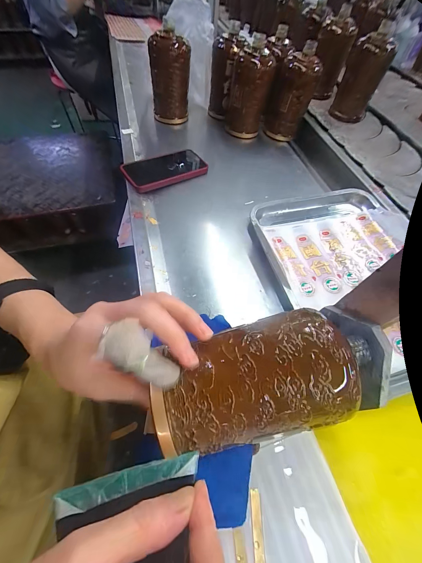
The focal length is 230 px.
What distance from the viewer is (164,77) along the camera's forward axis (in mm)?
534

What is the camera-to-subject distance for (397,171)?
1.774 feet

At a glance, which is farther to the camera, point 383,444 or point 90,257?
point 90,257

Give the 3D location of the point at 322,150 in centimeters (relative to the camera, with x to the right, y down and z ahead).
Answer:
(26.8, -31.3, 56.2)

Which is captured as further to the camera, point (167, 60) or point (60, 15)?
point (60, 15)

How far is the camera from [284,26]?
0.581 metres

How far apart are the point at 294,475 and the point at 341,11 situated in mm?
1058

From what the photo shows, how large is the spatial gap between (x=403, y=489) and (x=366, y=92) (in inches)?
32.73

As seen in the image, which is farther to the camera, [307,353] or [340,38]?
[340,38]

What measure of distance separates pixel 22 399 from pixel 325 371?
33.0 cm

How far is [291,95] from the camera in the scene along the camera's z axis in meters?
0.551

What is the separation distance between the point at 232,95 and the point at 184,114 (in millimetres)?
128

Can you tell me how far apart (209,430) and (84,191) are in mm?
1151

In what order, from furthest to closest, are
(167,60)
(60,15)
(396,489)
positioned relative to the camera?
(60,15)
(167,60)
(396,489)

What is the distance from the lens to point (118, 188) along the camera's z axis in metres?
1.003

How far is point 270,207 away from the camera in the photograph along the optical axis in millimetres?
442

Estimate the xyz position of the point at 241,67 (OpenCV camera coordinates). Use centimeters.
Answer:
(7.0, -49.1, 53.7)

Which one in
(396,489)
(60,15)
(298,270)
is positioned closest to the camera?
(396,489)

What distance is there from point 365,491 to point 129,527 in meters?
0.246

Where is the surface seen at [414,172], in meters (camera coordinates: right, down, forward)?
(0.468, -0.251, 0.540)

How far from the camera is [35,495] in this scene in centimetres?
22.0

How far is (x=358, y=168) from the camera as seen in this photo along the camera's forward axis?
52.8cm

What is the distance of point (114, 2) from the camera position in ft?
3.451
